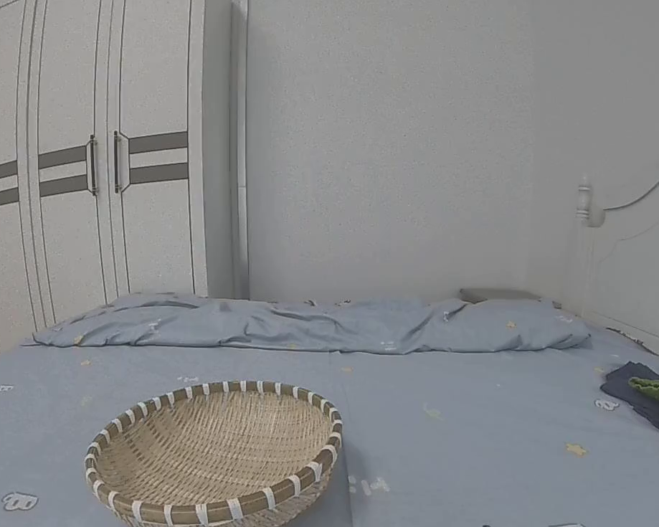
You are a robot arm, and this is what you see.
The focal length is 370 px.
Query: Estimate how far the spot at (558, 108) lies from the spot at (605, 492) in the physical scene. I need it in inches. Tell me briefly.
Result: Around 72.7 inches.
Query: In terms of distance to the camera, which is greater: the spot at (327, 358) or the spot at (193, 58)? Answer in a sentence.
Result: The farther one is the spot at (193, 58).
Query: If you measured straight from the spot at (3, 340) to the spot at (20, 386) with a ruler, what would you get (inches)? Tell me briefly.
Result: Estimated: 47.2 inches.
